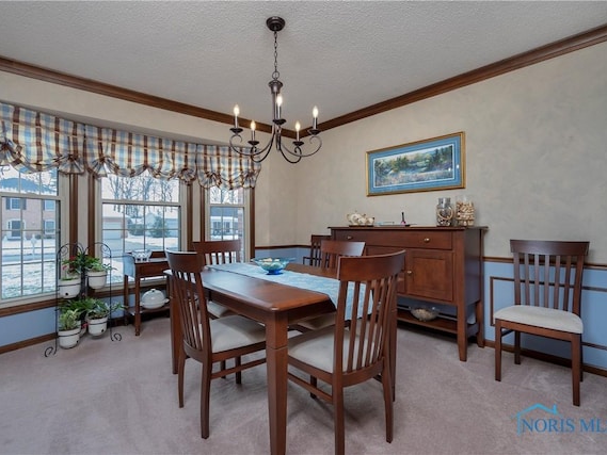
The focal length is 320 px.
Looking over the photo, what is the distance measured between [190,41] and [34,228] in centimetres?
226

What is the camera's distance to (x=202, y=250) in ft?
9.23

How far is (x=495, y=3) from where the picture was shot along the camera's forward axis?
2065 millimetres

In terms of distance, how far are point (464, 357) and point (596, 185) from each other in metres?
1.61

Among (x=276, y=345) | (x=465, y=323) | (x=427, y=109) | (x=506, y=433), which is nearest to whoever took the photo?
(x=276, y=345)

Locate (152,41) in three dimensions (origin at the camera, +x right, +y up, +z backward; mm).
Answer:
(-1140, 1401, -2340)

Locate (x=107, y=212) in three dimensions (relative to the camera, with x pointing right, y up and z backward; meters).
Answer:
(-2.14, 0.16, -3.37)

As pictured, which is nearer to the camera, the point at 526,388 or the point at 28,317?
the point at 526,388

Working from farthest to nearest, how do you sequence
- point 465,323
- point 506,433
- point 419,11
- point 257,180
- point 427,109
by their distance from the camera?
1. point 257,180
2. point 427,109
3. point 465,323
4. point 419,11
5. point 506,433

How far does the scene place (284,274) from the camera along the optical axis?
2.23 m

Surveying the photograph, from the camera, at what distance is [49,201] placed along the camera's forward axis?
9.80 feet

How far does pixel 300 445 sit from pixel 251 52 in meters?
2.71

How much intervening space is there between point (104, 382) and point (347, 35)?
9.94 ft

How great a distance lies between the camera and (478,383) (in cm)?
227

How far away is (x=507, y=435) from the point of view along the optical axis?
67.8 inches

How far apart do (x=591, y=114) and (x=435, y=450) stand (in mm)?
2577

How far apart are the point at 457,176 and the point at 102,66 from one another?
337cm

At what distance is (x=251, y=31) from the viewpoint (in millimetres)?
2270

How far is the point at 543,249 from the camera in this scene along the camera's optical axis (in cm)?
249

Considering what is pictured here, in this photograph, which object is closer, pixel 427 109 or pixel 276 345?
pixel 276 345

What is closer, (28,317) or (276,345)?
(276,345)

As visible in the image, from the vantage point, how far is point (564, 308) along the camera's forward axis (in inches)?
93.8

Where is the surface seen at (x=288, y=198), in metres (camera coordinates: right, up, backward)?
(-0.23, 0.43, -4.74)
